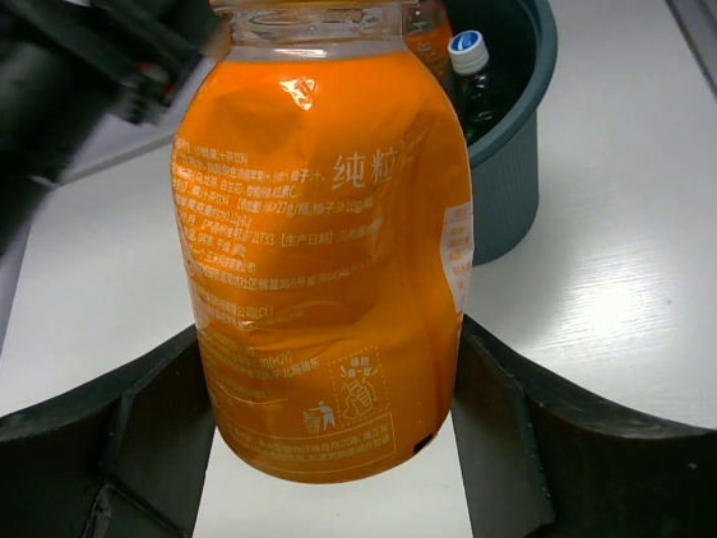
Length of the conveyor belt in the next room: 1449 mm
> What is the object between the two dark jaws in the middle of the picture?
An orange-labelled drink bottle
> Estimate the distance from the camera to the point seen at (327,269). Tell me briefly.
That's 0.091 m.
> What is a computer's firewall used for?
A firewall monitors network traffic and blocks connections that aren't allowed.
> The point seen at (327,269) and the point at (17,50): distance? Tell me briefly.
About 0.210 m, straight-line.
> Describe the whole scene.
A bottle with a bright orange label covered in Chinese text is held between two dark gripper jaws. Behind it, a dark grey-green bin holding other bottles, one with a blue and white cap, stands on a shiny pale surface. A blurry dark mechanical part reaches in from the upper left.
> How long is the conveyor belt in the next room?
The conveyor belt in the next room is 1449 mm long.
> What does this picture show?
A gripper's dark jaws hold an orange-labelled drink bottle above a pale surface, with a bin of bottles behind it.
